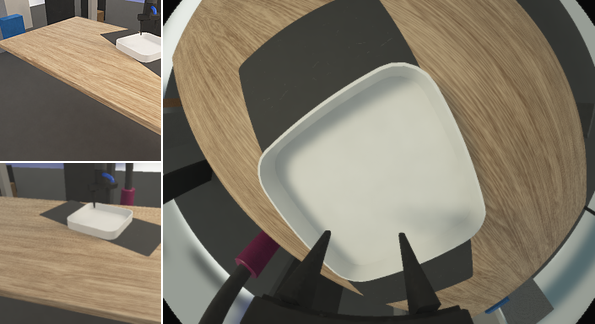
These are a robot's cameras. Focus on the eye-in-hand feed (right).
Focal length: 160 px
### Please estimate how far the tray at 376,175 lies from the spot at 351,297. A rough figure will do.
85 in

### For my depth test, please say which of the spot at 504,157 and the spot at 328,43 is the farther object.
The spot at 504,157

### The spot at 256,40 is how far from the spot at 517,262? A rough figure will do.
32 in

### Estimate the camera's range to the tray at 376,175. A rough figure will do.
8 in

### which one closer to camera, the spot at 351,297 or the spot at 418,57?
The spot at 418,57

